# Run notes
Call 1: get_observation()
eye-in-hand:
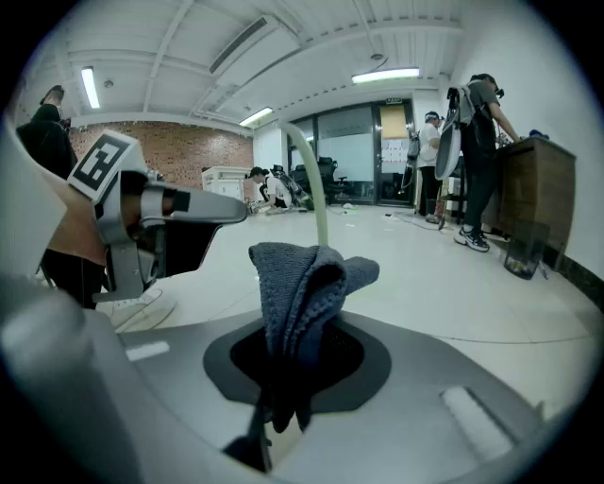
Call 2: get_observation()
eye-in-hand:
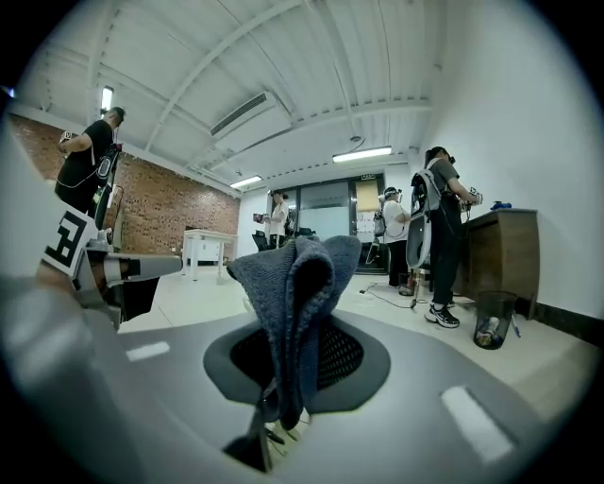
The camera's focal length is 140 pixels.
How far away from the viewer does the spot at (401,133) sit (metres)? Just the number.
2.2
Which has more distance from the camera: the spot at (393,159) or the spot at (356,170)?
spot at (356,170)
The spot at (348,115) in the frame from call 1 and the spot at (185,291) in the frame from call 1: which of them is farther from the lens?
spot at (348,115) in the frame from call 1
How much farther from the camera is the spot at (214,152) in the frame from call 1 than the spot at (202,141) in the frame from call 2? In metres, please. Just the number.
1.0
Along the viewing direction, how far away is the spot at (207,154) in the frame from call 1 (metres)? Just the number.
3.2
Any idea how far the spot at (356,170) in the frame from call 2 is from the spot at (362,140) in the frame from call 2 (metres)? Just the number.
0.9
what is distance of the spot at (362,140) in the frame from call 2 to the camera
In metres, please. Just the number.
2.6
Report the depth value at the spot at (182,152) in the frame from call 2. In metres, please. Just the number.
2.6
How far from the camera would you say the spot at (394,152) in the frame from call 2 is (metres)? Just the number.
2.8
